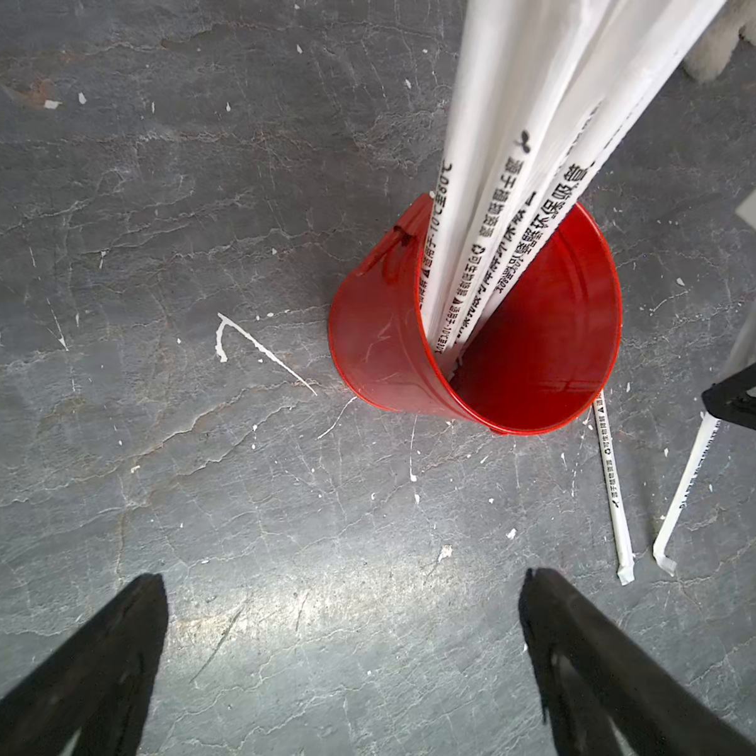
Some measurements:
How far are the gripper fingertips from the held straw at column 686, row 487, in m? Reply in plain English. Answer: About 0.365 meters straight-line.
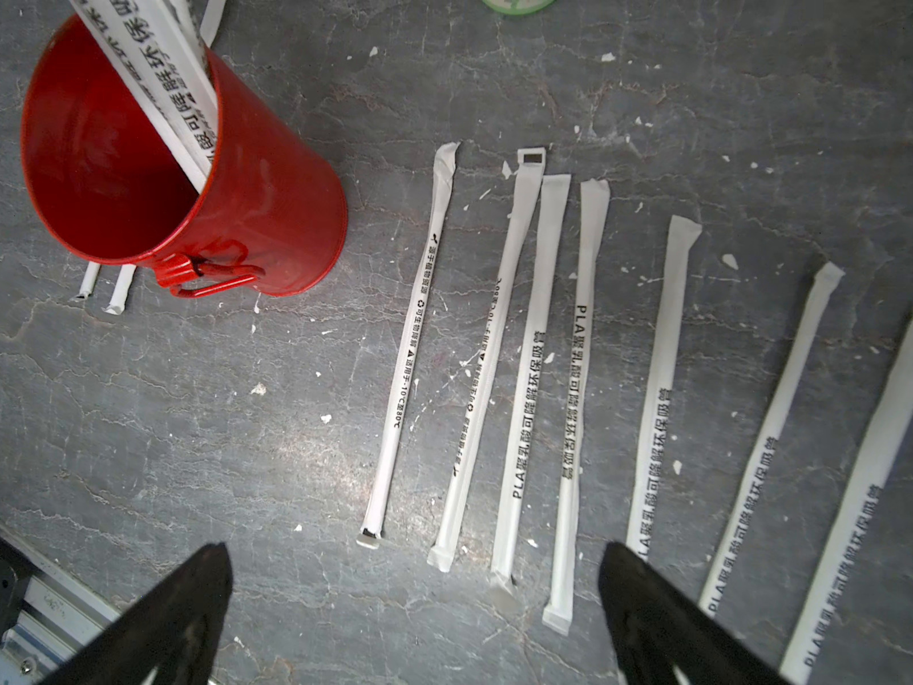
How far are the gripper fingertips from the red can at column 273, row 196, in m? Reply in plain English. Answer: About 0.149 meters straight-line.
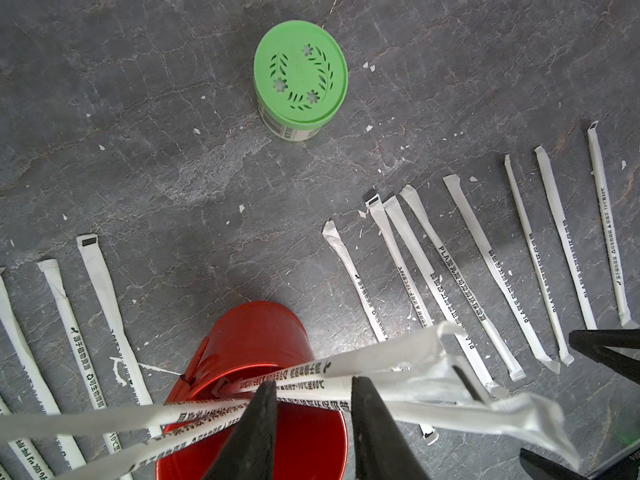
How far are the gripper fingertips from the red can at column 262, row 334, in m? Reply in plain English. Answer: About 0.088 meters straight-line.
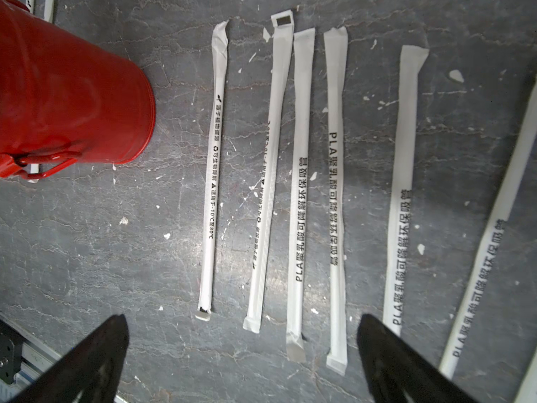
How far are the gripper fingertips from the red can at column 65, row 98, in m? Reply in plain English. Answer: About 0.157 meters straight-line.
